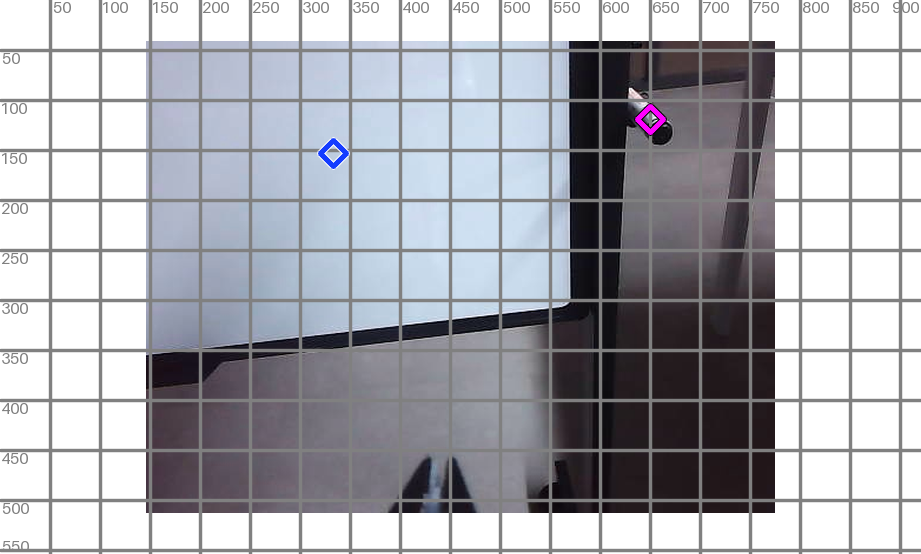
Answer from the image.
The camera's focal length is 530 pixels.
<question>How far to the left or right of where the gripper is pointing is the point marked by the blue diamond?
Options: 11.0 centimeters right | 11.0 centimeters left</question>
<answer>11.0 centimeters left</answer>
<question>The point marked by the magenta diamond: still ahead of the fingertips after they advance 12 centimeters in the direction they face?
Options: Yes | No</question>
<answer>Yes</answer>
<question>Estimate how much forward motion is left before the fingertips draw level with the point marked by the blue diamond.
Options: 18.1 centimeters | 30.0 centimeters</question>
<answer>30.0 centimeters</answer>
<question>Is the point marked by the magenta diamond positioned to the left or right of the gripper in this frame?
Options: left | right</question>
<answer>right</answer>
